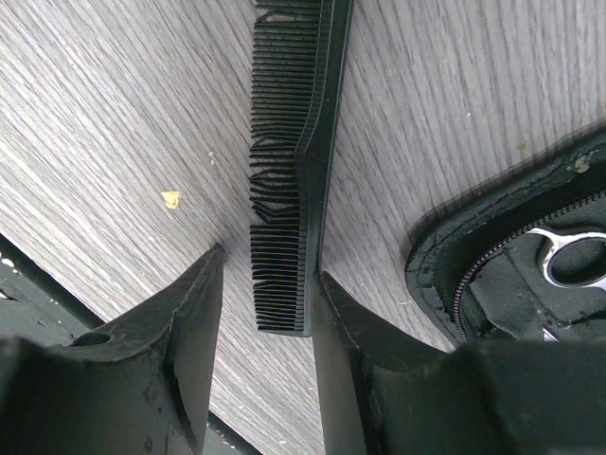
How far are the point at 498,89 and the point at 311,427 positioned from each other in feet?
0.648

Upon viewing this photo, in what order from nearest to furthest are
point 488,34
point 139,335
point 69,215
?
point 139,335 < point 488,34 < point 69,215

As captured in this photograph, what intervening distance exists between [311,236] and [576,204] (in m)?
0.077

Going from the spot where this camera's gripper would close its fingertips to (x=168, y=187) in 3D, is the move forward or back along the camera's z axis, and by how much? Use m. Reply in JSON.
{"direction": "back", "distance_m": 0.020}

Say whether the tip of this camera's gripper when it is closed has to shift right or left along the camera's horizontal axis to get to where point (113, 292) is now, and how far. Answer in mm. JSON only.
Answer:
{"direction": "left", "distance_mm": 62}

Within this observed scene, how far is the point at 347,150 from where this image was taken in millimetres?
124

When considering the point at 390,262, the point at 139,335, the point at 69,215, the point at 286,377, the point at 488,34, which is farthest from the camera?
the point at 286,377

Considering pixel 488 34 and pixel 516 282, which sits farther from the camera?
pixel 516 282

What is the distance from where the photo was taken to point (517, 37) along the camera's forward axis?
4.19 inches

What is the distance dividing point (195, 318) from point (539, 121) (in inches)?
4.30

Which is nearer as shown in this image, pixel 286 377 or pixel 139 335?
pixel 139 335

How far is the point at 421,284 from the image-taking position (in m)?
0.149

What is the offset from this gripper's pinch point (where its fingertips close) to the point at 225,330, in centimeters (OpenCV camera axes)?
(-2.0, 2.7, 2.6)

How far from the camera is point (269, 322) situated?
16.6cm

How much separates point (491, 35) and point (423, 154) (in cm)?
3.5

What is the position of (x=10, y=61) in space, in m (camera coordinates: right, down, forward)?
(-0.077, -0.044, 0.102)

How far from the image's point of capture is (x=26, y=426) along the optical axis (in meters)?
0.033

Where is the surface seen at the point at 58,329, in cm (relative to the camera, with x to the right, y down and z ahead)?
(-10.6, 4.4, 17.0)

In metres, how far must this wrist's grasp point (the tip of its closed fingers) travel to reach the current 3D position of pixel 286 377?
0.076

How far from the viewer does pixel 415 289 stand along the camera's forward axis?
0.493 feet

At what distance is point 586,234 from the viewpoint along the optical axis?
5.31 inches

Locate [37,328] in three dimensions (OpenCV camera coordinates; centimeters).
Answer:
(-11.5, 4.4, 16.9)

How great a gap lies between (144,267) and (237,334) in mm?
52

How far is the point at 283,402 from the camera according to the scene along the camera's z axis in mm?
215

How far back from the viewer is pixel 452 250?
0.139m

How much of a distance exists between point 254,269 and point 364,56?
0.264ft
